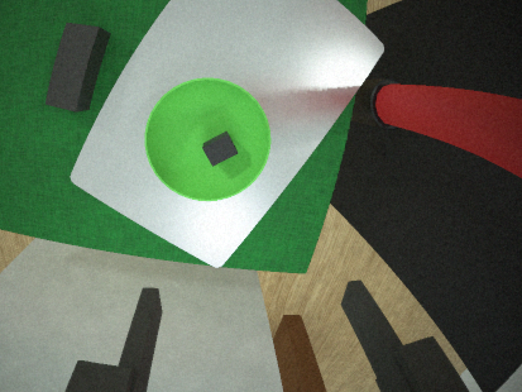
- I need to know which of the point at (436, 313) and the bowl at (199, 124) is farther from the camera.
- The point at (436, 313)
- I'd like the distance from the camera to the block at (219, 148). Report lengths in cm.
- 36.8 cm
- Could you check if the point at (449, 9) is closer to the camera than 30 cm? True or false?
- False
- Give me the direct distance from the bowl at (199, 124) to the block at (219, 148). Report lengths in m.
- 0.062 m
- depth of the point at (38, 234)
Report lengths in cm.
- 40.8 cm
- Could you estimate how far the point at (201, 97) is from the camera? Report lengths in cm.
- 37.3 cm
